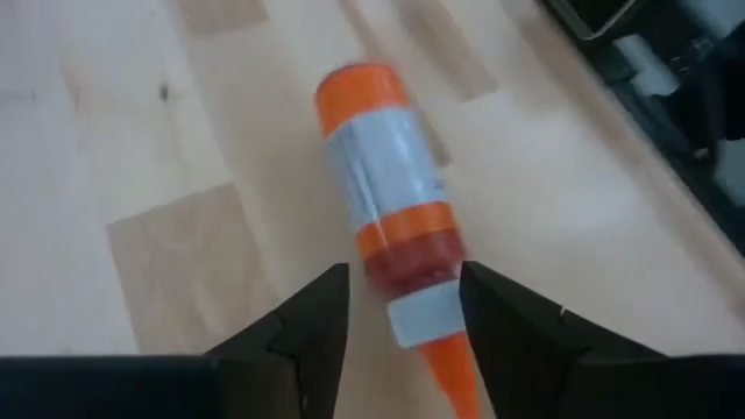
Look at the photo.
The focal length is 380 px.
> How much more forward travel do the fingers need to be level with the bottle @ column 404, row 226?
0.7 cm
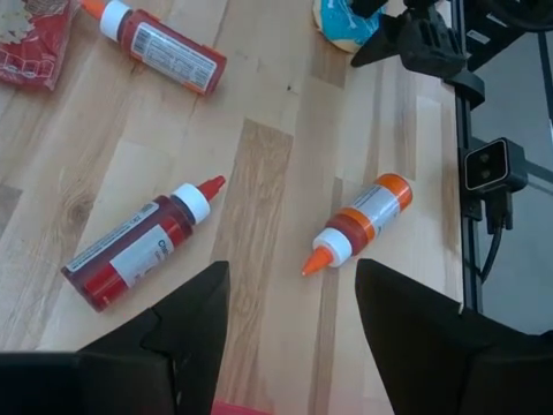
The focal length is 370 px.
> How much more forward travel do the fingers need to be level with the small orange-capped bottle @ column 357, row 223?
16.9 cm
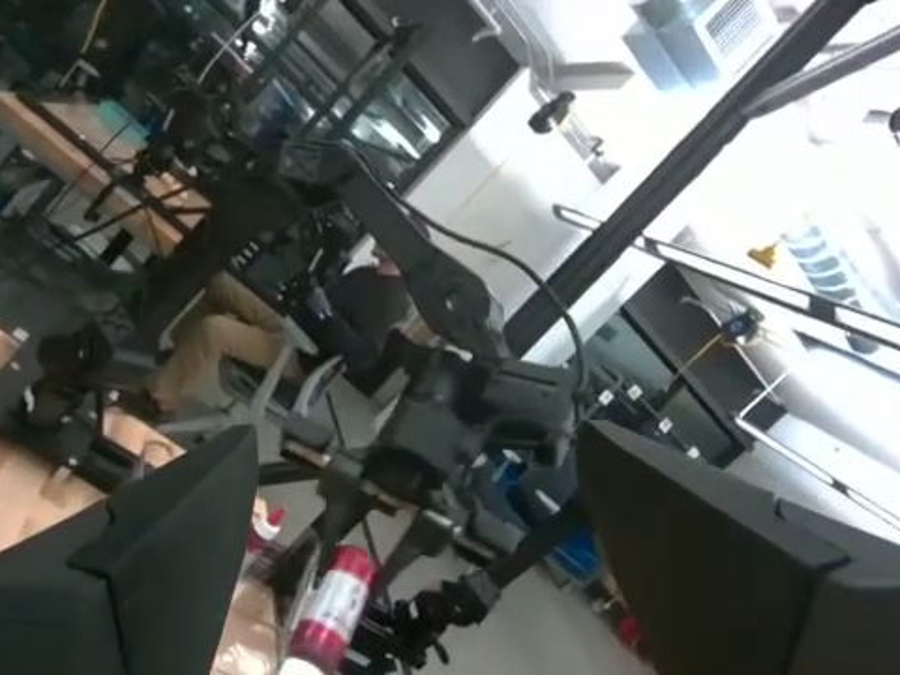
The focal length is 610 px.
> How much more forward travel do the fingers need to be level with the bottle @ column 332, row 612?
20.3 cm
